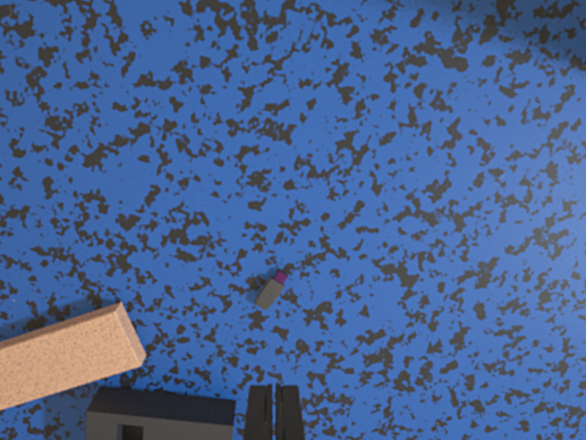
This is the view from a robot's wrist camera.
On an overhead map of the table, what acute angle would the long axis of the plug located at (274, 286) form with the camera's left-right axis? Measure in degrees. 56
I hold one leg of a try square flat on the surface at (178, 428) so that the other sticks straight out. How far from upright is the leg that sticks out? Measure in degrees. 0
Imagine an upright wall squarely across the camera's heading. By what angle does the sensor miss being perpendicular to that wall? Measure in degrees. 16
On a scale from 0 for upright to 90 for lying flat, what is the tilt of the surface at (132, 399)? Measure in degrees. 0
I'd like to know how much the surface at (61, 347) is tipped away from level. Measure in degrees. 0
